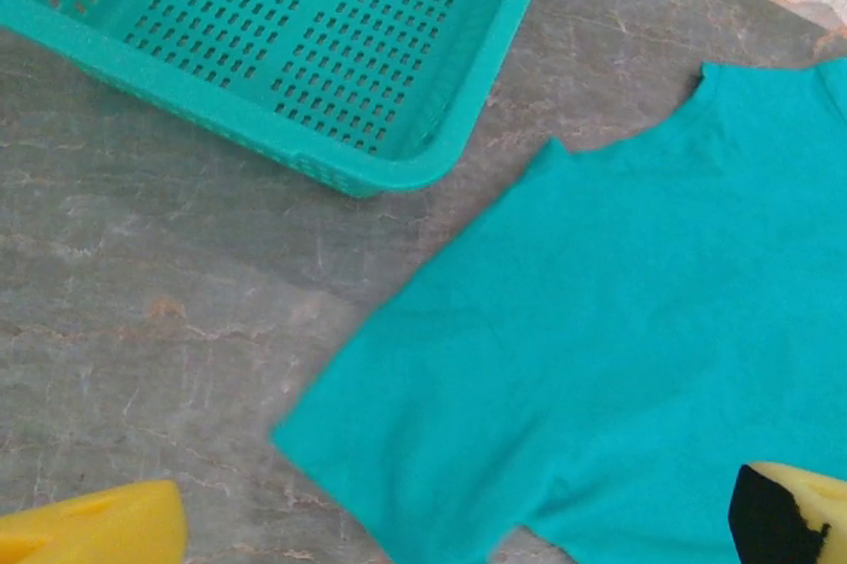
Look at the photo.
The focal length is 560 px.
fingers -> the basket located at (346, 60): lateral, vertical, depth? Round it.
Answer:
Left 7 centimetres, up 5 centimetres and forward 33 centimetres
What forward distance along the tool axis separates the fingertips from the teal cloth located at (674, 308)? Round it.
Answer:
About 25 centimetres
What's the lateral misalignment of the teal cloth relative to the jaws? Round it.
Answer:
Right 14 centimetres
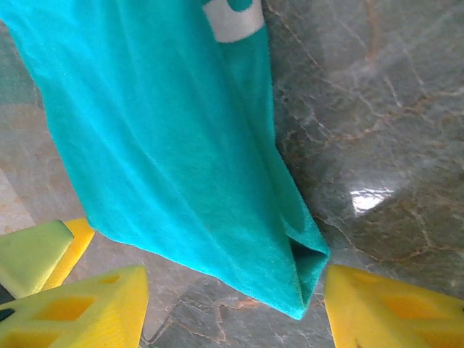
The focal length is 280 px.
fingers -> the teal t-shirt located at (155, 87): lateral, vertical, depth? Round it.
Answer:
Left 2 centimetres, up 6 centimetres and forward 2 centimetres
